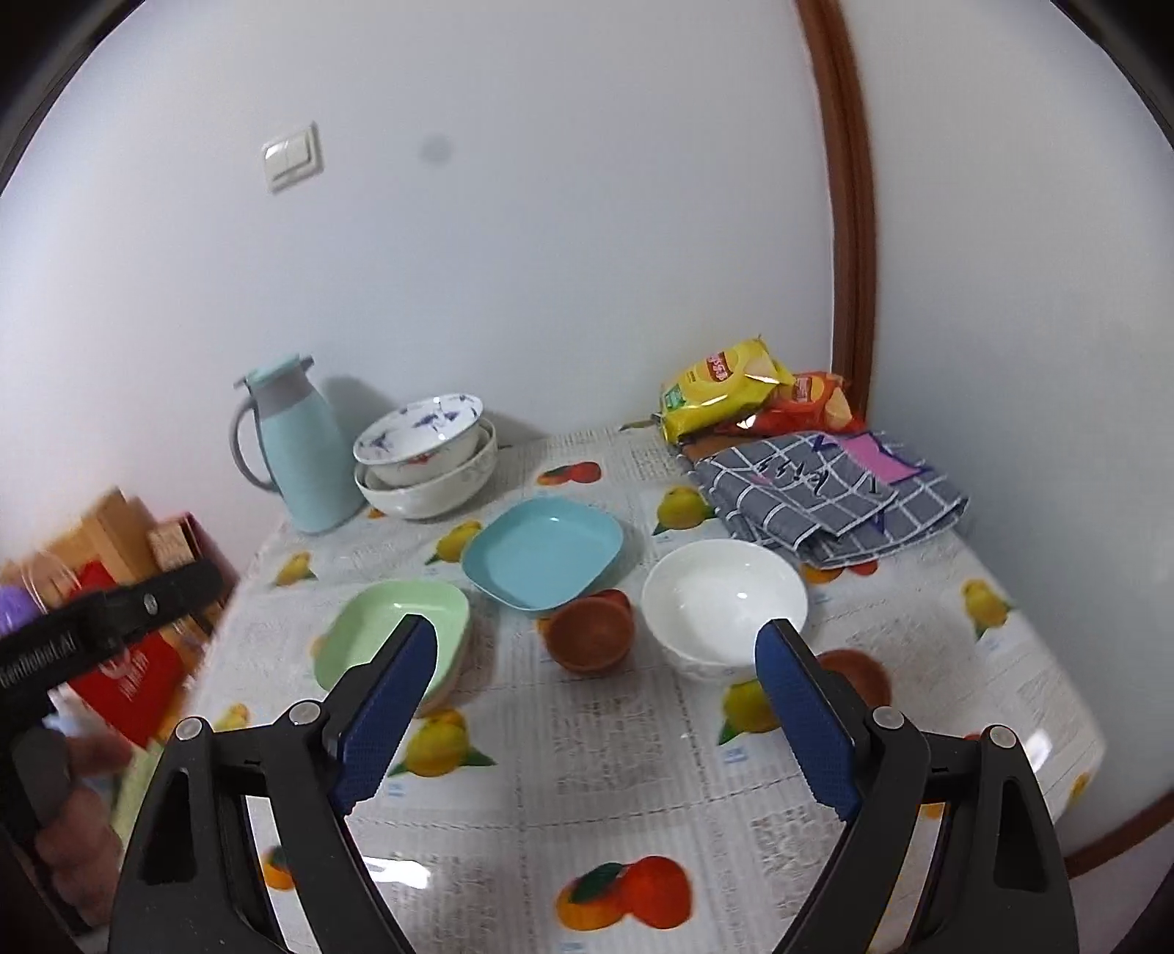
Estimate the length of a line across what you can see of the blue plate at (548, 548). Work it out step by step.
Actual span: about 13.7 cm
Edge pixels: (490, 595), (596, 509)
Apparent span = sqrt((596 - 490)^2 + (595 - 509)^2) = 136 px
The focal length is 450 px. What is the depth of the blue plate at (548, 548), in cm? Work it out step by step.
Depth = focal length * actual span / apparent span = 450 * 13.7 / 136 = 45.3 cm
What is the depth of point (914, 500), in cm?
39.4
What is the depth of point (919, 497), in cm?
39.2
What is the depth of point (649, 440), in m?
0.63
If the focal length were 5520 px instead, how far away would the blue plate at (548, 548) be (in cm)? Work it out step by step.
Depth = focal length * actual span / apparent span = 5520 * 13.7 / 136 = 556.1 cm
